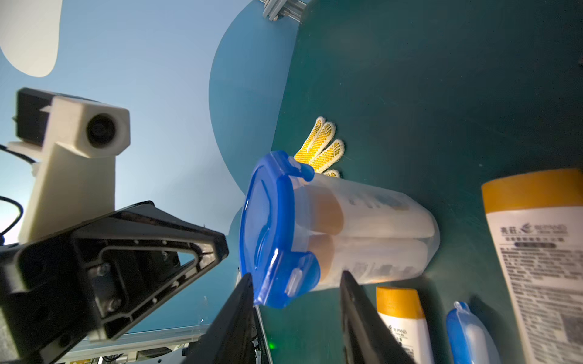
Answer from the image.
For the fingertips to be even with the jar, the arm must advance five centimetres.
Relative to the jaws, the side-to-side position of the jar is seven centimetres to the right.
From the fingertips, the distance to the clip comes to one centimetre.
